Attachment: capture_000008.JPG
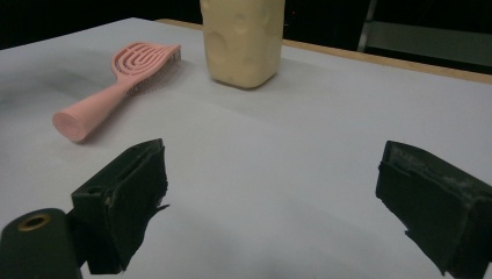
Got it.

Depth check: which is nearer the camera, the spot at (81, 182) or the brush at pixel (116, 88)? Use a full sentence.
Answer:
Of the spot at (81, 182) and the brush at pixel (116, 88), the shallower in depth is the spot at (81, 182).
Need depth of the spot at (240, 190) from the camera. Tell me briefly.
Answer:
The spot at (240, 190) sits 19.6 cm from the camera.
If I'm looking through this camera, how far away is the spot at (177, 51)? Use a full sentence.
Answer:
From where the picture was taken, the spot at (177, 51) is about 36.9 cm away.
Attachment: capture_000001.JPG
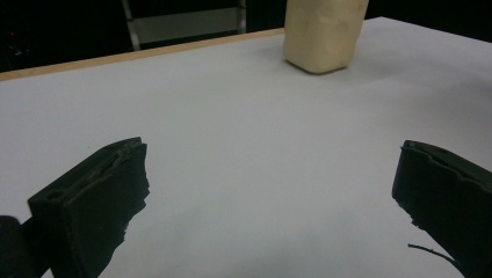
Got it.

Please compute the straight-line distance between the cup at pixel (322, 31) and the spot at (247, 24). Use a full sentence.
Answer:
distance from the cup at pixel (322, 31) to the spot at (247, 24) is roughly 168.3 cm
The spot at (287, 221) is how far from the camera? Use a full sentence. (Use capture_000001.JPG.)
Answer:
Along the camera's viewing axis, the spot at (287, 221) is 16.8 cm out.
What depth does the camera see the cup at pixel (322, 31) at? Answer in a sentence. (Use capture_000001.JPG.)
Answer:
The distance between the camera and the cup at pixel (322, 31) comes out to 30.8 cm.
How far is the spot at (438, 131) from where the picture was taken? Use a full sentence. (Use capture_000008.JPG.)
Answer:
The range from the camera to the spot at (438, 131) is 25.0 cm.
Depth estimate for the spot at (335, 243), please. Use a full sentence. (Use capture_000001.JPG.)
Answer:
Looking through the camera, the spot at (335, 243) is about 15.6 cm away.
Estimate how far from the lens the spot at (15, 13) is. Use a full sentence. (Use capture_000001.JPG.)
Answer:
The picture puts the spot at (15, 13) at a depth of 135.3 cm.
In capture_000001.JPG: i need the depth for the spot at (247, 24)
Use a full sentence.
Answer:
The distance from the camera to the spot at (247, 24) is 183.1 cm.
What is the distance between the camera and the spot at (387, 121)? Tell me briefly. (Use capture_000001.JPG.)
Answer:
The spot at (387, 121) is at a depth of 26.3 cm.
